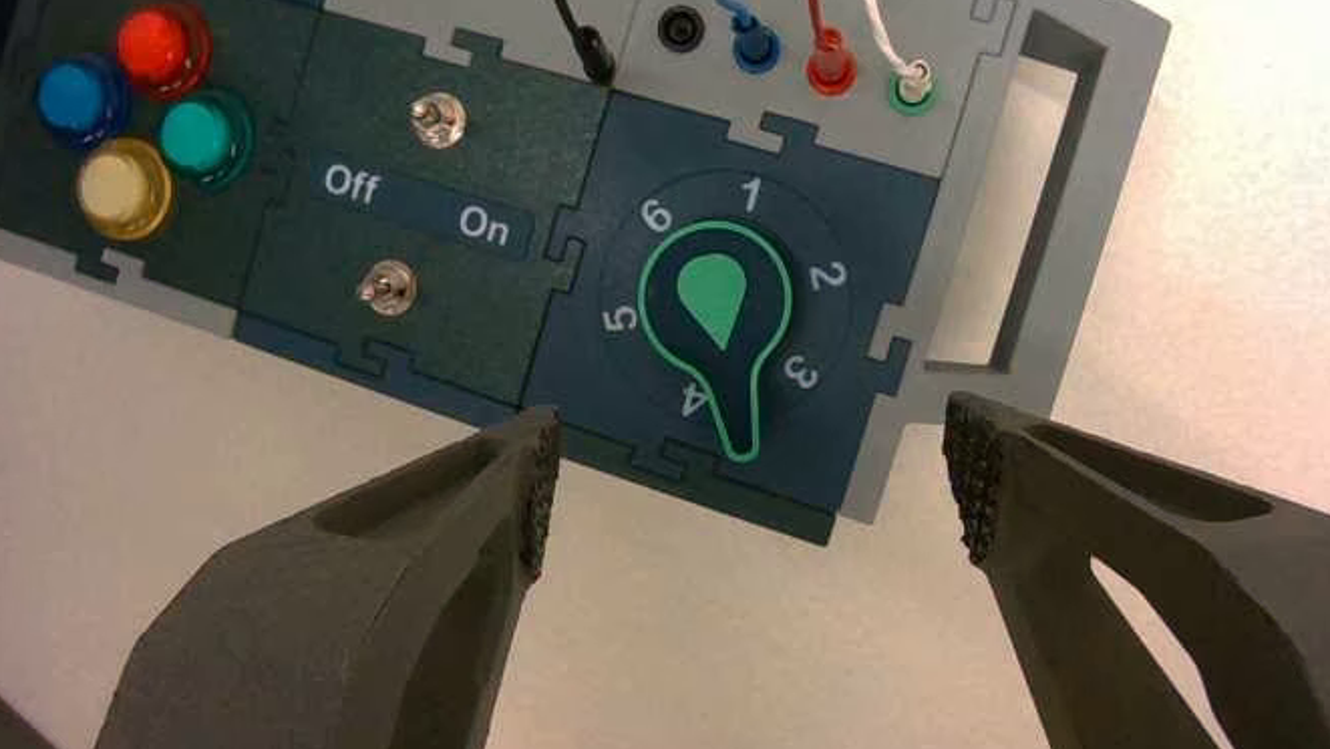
(1) The red button seen at (x=163, y=31): how wide, in cm? Number only.
Solution: 2.8
